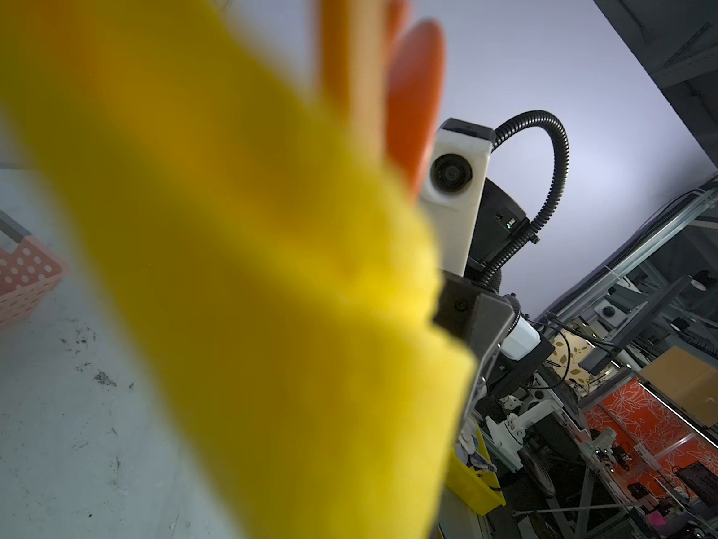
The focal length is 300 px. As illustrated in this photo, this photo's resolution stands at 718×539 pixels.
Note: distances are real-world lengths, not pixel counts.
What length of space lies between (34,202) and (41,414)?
0.366 meters

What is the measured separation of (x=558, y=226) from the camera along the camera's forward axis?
0.699 m

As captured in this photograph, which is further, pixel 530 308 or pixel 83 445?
pixel 530 308

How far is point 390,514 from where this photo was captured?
61mm

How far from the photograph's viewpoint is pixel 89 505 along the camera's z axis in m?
0.325

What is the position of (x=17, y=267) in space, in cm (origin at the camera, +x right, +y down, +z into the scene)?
(-43.0, -0.3, 38.5)

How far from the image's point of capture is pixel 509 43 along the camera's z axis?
0.610m

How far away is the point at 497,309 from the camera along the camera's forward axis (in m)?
0.163

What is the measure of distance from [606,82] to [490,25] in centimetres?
26.4

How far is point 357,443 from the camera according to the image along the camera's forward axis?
3.25 inches

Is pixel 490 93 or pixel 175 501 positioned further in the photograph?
pixel 490 93

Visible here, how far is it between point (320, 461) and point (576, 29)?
83.5 cm

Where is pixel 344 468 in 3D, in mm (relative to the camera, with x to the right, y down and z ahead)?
(-4, 47, 77)

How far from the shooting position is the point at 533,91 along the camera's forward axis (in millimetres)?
628

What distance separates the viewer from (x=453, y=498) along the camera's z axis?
0.809 meters

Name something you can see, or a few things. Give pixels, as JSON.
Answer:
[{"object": "rolled bright yellow paper napkin", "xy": [242, 280]}]

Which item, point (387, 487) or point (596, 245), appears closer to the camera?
point (387, 487)

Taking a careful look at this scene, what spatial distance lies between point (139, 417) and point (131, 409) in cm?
1.4
